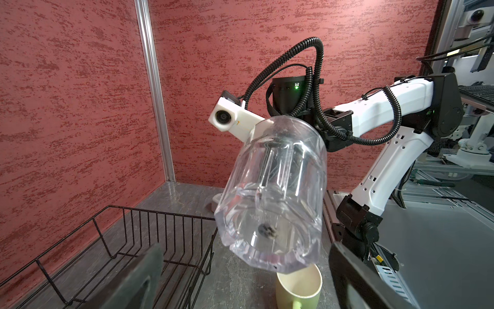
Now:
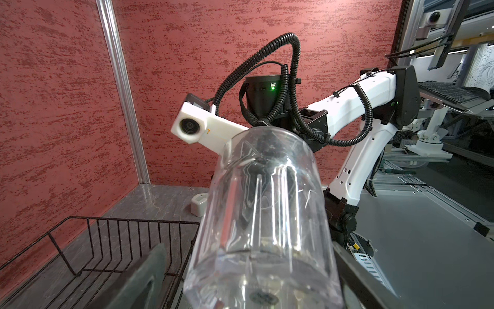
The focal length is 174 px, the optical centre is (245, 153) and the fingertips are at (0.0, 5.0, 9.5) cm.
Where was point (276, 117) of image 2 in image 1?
[300, 114]
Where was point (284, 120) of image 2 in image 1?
[307, 118]
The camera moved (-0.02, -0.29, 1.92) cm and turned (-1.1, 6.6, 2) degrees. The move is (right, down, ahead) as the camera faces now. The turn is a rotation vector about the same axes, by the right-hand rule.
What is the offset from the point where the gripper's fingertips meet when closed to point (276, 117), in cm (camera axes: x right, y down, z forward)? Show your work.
In image 1: (300, 114)
Lens distortion: small
With the camera's turn undone = (300, 114) rotated by (1.1, -6.6, -2) degrees = (277, 110)
Disparity in y = 110 - 117 = -7 px, too small to triangulate
Depth by eye ~ 26.0 cm
Right of the camera ~ 4.8 cm
Down from the camera ~ -5.1 cm
From the fingertips = (right, down, depth) - fingertips = (4.8, -5.1, 26.0) - (0.0, 5.0, 9.5) = (4.8, -10.1, 16.5) cm
If I closed now, would that point be between the fingertips? no
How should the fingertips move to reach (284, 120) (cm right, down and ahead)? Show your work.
In image 1: (307, 118)
Lens distortion: small
With the camera's turn undone = (307, 118) rotated by (1.1, -6.6, -2) degrees = (284, 114)
Disparity in y = 114 - 120 = -6 px, too small to triangulate
Depth by eye ~ 27.7 cm
Right of the camera ~ 6.2 cm
Down from the camera ~ -4.8 cm
From the fingertips = (right, down, depth) - fingertips = (6.2, -4.8, 27.7) - (0.0, 5.0, 9.5) = (6.2, -9.8, 18.2) cm
If I closed now, would that point be between the fingertips? no
